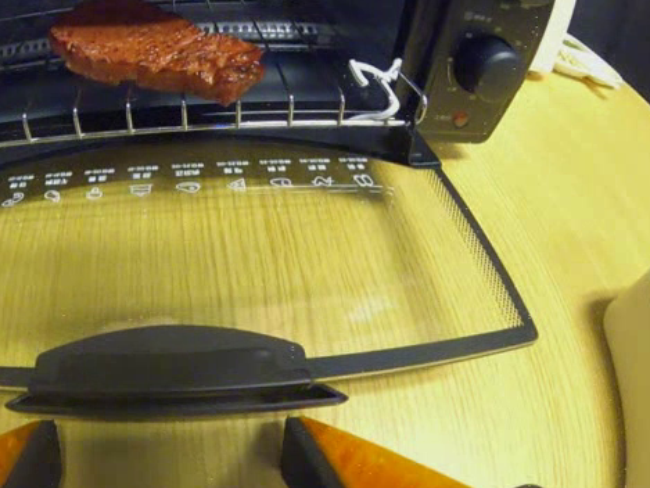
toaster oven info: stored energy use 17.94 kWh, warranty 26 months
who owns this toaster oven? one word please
unknown
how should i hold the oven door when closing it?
by the black handle
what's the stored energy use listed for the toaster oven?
the toaster oven's stored energy use is listed as 17.94 kWh.
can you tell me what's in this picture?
a black toaster oven sits on a light wood table with its glass door open and a reddish-brown piece of meat on the wire rack.
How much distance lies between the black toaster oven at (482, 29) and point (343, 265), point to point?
14.9 cm
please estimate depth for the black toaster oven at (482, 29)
18.9 cm
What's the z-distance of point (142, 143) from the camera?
23.5 cm
